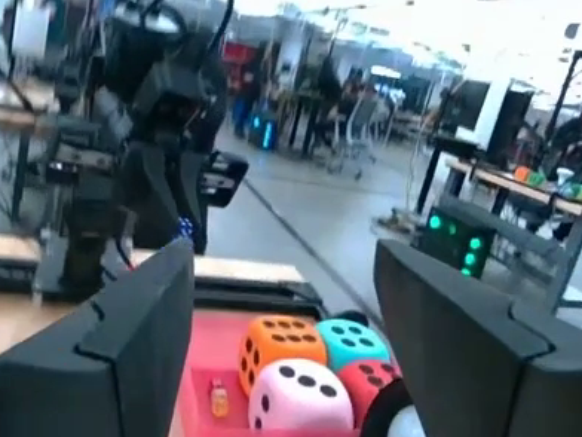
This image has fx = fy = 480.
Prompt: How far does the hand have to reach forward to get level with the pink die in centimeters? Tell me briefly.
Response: The pink die: 24.7 cm.

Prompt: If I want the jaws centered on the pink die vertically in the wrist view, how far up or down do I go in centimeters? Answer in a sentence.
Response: Moving 29.1 cm down aligns it.

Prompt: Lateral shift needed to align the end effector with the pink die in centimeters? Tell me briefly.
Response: Just about 3.8 cm to the right.

